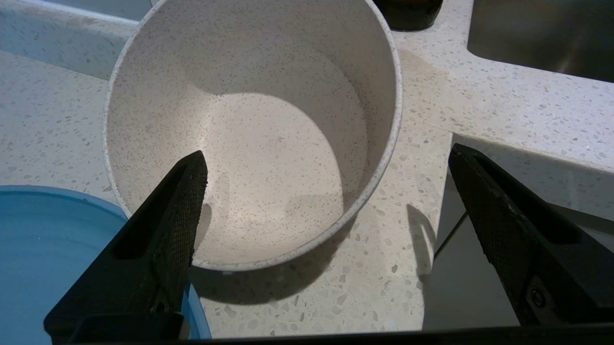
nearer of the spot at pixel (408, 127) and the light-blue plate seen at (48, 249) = the light-blue plate seen at (48, 249)
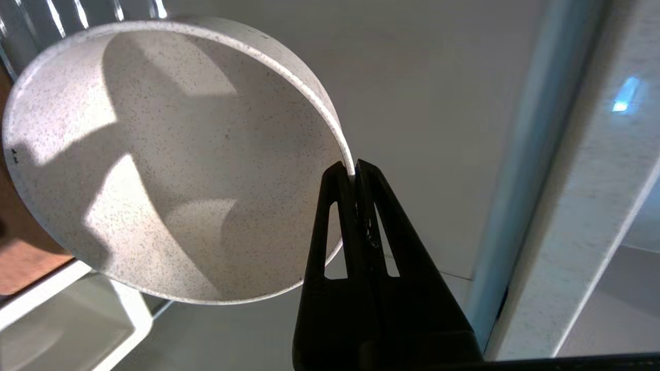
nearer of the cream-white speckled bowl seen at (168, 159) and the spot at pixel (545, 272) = the cream-white speckled bowl seen at (168, 159)
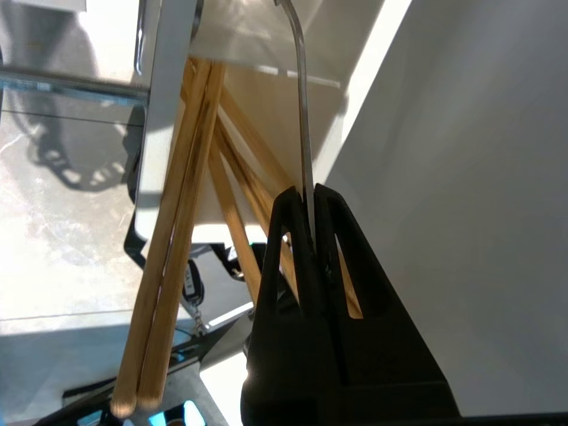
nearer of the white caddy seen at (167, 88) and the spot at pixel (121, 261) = the white caddy seen at (167, 88)
